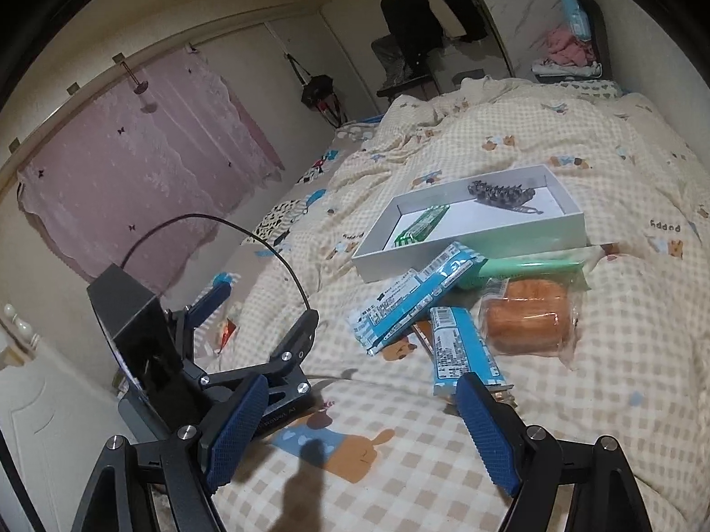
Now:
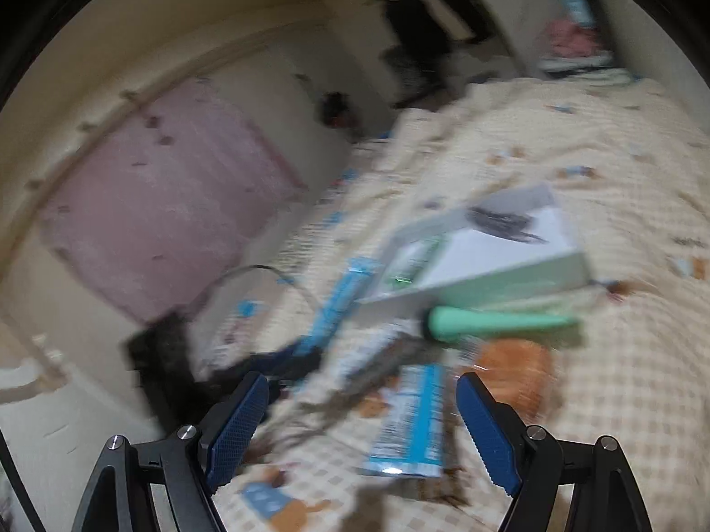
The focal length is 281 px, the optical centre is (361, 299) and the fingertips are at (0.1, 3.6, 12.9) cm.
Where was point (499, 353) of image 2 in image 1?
[523, 289]
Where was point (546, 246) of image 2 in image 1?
[545, 215]
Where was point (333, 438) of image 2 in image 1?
[361, 380]
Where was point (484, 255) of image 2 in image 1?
[487, 220]
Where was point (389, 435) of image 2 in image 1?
[449, 359]
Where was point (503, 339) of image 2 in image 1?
[522, 279]
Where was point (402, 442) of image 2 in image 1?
[462, 364]
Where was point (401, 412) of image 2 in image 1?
[450, 340]
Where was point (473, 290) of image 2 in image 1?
[481, 246]
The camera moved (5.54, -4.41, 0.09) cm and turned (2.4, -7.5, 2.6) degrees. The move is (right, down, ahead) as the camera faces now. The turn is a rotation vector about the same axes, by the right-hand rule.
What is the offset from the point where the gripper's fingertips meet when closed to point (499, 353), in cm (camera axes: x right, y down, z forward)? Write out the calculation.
In image 1: (523, 289)
Lens distortion: too large to triangulate
Depth ≈ 16.6 cm
Right of the camera ≈ 9.1 cm
Down from the camera ≈ 3.5 cm
Offset = (right, down, depth) − fingertips = (9.1, 3.5, 16.6) − (0.1, 3.6, 12.9) = (9.0, -0.1, 3.7) cm
Would the fingertips close on that exact spot? no
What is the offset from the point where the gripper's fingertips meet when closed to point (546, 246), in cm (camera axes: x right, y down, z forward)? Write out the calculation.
In image 1: (545, 215)
Lens distortion: too large to triangulate
Depth ≈ 24.9 cm
Right of the camera ≈ 19.8 cm
Down from the camera ≈ -5.7 cm
Offset = (right, down, depth) − fingertips = (19.8, -5.7, 24.9) − (0.1, 3.6, 12.9) = (19.7, -9.3, 12.0) cm
Would the fingertips close on that exact spot? no
